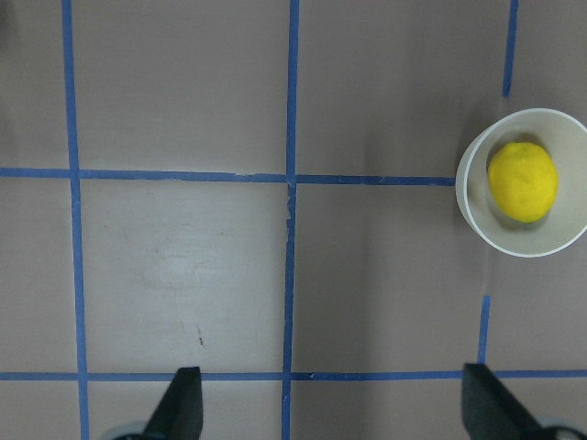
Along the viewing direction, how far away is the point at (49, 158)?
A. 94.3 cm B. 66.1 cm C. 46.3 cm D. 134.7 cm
C
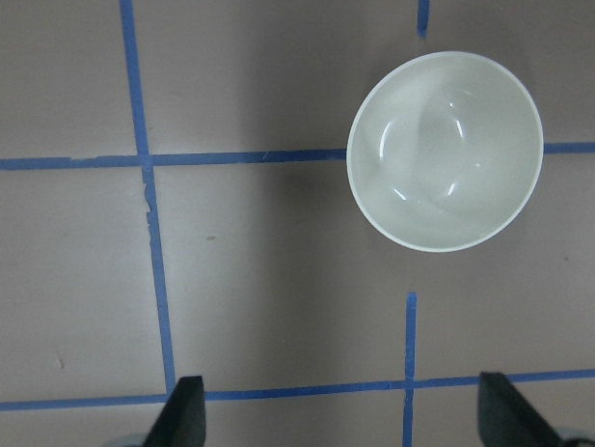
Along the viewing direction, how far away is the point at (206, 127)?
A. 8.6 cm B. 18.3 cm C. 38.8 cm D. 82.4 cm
C
